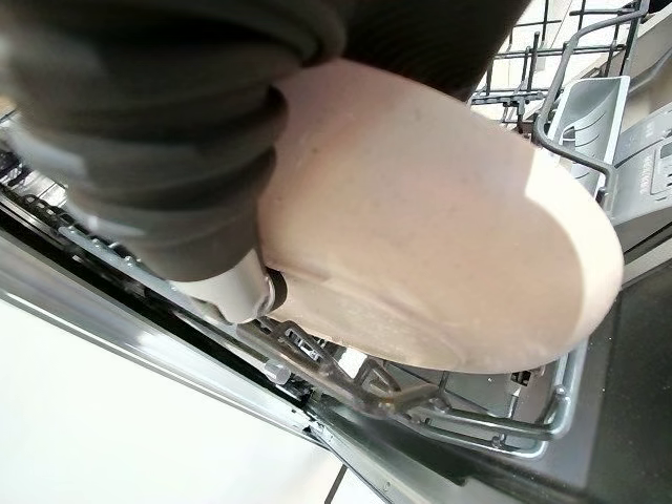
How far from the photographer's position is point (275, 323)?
0.167 metres

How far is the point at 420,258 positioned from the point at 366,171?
0.093ft

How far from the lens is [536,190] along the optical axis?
7.5 cm

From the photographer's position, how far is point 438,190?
7.7 centimetres

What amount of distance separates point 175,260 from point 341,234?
0.041 metres

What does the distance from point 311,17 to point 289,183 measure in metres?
0.033

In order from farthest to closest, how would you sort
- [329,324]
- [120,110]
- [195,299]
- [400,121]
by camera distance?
[329,324] > [195,299] > [400,121] > [120,110]

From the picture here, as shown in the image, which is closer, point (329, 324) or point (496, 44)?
point (496, 44)

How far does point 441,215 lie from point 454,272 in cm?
1.8

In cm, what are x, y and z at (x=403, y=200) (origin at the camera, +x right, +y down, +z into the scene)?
(2.0, -1.7, 8.0)

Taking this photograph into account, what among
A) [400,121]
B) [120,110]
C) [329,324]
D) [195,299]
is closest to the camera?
[120,110]

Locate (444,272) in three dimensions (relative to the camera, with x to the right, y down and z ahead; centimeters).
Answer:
(3.4, 0.1, 9.1)

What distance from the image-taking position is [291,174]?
77 mm

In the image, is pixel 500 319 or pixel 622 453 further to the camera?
pixel 622 453

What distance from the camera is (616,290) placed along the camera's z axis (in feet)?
0.323

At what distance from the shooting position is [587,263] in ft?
0.279

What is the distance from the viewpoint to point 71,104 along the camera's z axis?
0.151 feet

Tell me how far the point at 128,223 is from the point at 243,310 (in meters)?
0.048

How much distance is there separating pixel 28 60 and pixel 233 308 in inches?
2.86

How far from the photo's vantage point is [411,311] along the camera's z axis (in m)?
0.107

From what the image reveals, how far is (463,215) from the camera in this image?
7.9cm

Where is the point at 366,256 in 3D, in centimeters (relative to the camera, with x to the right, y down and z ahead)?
(1.3, -0.4, 9.3)

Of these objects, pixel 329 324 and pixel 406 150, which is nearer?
pixel 406 150
